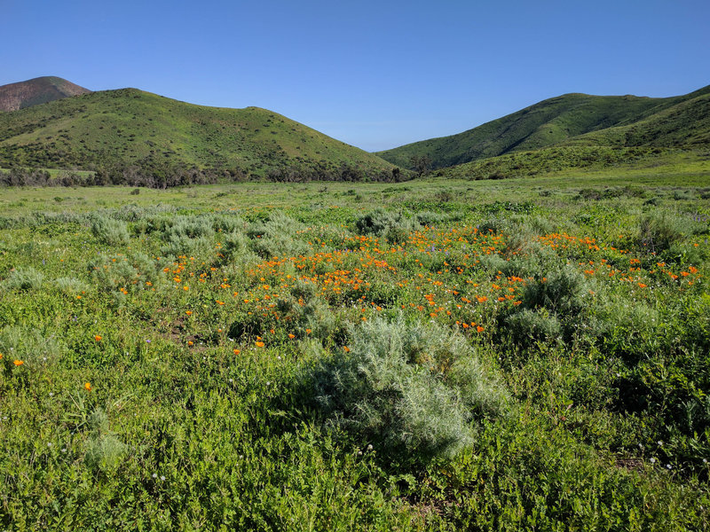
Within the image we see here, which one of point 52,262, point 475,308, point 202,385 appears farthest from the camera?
point 52,262

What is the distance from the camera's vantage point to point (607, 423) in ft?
9.44

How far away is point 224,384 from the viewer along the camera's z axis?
3352mm

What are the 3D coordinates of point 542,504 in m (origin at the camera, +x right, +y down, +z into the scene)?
(1.21, 1.54, 2.16)

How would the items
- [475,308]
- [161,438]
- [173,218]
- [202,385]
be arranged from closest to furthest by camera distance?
[161,438]
[202,385]
[475,308]
[173,218]

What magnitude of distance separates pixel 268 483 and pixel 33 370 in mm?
3042

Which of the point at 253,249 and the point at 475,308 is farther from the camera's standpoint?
the point at 253,249

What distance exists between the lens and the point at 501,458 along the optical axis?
2562 millimetres

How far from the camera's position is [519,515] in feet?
6.89

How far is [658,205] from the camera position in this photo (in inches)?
579

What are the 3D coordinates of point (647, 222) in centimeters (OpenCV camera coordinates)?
(687, -103, 790)

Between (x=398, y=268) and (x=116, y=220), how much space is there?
11143 mm

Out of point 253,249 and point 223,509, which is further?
point 253,249

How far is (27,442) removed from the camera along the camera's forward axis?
8.39ft

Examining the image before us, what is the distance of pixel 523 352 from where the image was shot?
3.89 meters

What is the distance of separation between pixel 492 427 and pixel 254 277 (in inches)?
200

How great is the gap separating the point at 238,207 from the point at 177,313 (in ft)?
54.9

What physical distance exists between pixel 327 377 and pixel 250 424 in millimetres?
768

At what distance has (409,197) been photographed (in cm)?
2339

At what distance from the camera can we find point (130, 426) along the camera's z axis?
277cm

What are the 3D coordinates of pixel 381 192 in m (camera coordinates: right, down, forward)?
(2.51, -7.03, 32.31)

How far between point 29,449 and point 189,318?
260cm

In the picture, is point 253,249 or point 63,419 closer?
point 63,419
